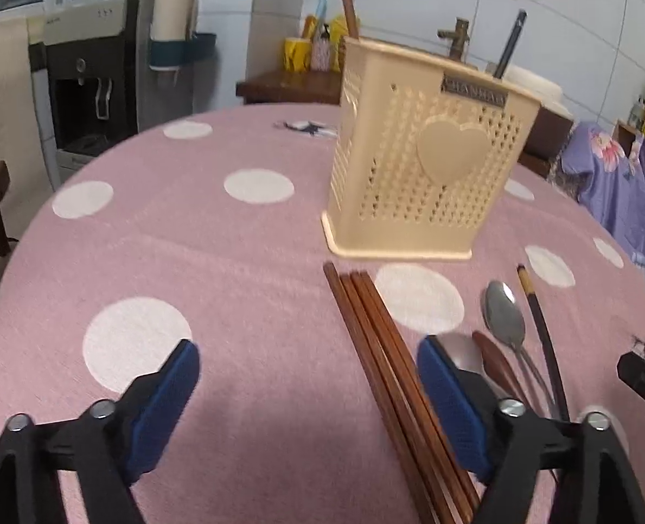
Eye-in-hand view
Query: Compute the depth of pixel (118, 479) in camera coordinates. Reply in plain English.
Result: From the lens, pixel (118, 479) is about 4.4 cm away.
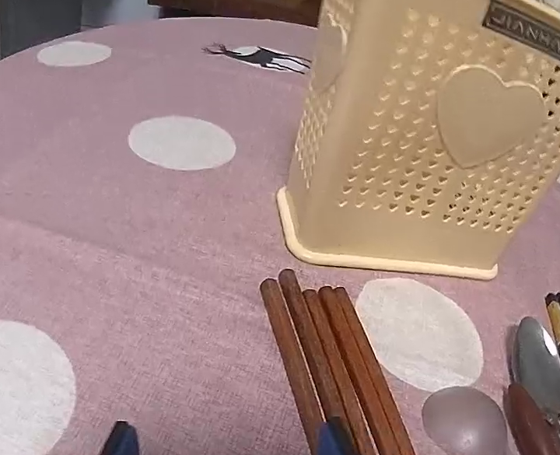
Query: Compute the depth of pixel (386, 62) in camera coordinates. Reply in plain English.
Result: From the lens, pixel (386, 62) is about 17.3 cm away.
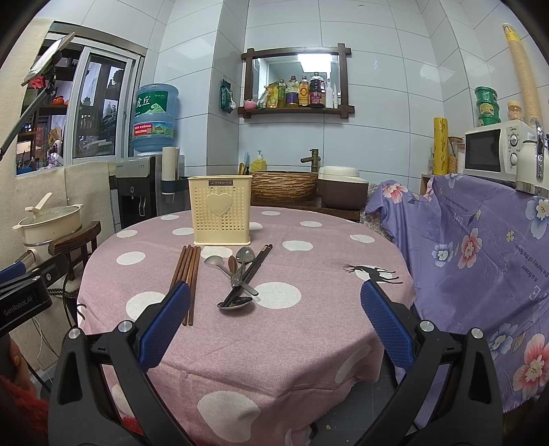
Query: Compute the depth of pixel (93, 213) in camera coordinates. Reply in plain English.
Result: From the lens, pixel (93, 213) is about 82.3 cm away.
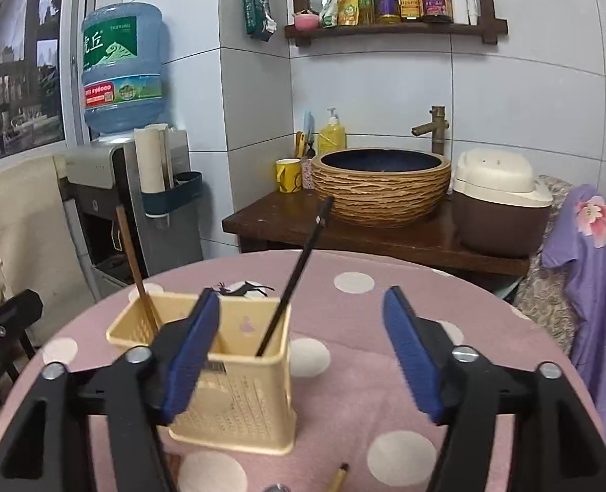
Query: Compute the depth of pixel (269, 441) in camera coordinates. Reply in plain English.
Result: From the lens, pixel (269, 441) is about 25.6 cm away.
